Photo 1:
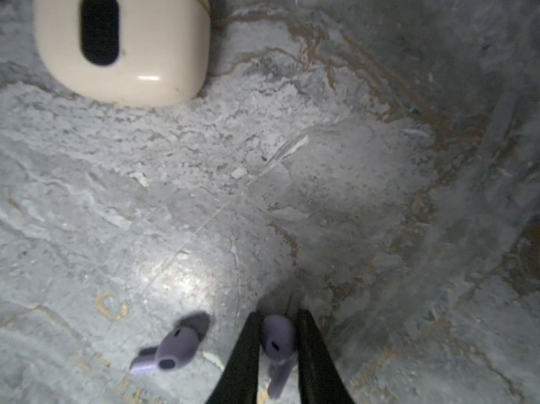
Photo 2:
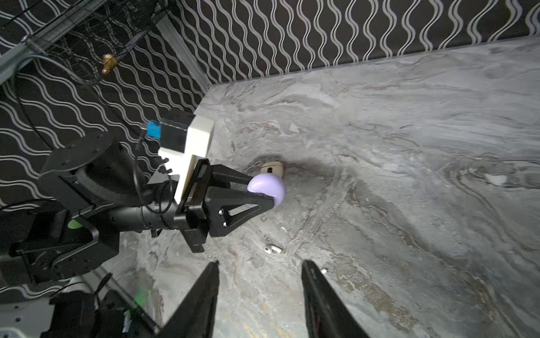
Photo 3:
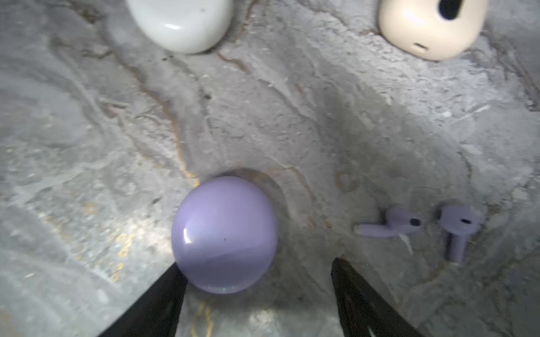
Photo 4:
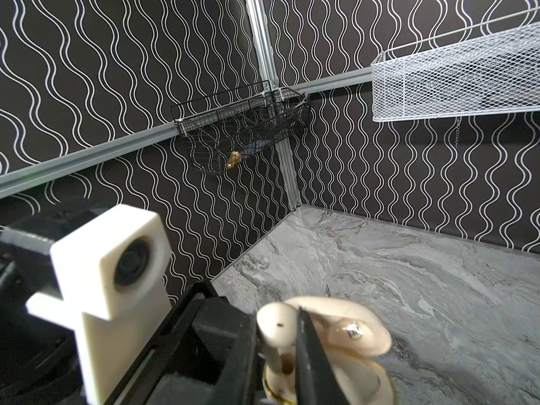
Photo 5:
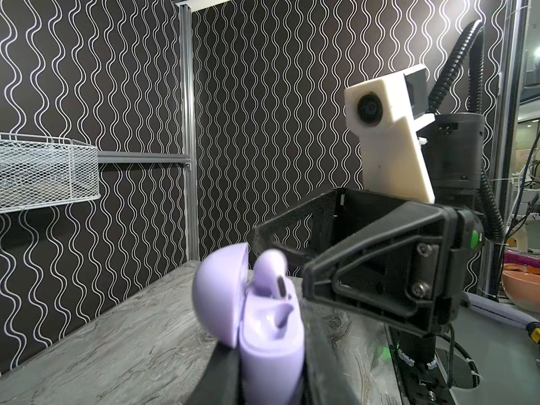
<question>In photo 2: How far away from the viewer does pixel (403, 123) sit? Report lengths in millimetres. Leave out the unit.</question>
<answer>383</answer>
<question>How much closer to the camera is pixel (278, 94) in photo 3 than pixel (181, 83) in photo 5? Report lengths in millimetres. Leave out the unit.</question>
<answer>787</answer>
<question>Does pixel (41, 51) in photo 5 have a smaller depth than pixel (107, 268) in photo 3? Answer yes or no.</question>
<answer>no</answer>
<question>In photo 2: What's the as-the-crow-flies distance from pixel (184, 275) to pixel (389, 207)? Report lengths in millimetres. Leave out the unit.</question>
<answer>421</answer>
